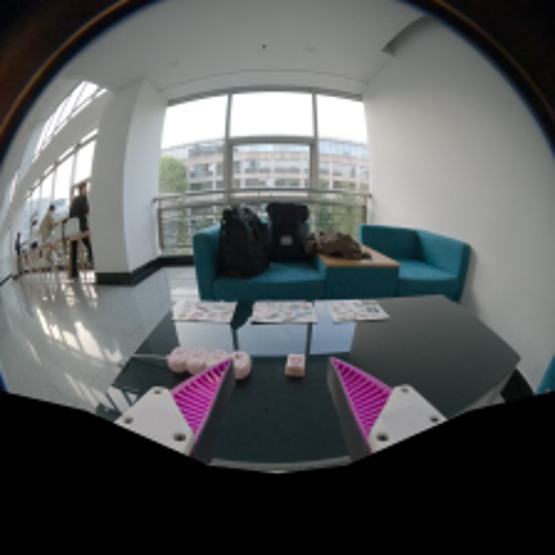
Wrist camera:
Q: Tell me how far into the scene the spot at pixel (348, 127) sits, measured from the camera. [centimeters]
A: 256.3 cm
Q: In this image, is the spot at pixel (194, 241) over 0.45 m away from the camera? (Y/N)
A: Y
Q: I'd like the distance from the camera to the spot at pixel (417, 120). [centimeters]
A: 129.8 cm
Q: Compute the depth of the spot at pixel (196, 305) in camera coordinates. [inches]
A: 30.1 in
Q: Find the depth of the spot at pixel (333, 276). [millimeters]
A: 1105 mm
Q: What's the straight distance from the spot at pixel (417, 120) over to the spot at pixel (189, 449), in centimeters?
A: 244.2 cm
